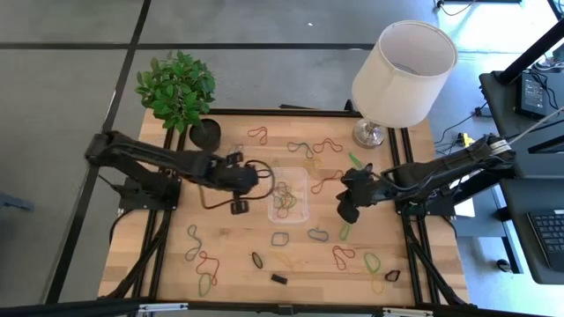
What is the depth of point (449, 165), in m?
0.680
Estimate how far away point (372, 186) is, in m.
0.687
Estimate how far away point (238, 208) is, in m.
0.793
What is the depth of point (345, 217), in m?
0.789
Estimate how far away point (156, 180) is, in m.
0.901
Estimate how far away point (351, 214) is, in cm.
78.7
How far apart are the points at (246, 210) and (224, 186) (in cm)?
12.4
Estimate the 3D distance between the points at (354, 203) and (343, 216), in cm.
5.3
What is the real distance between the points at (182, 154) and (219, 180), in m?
0.108
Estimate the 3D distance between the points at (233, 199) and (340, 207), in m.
0.307
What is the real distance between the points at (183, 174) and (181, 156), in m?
0.045
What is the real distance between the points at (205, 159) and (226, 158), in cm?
16.3
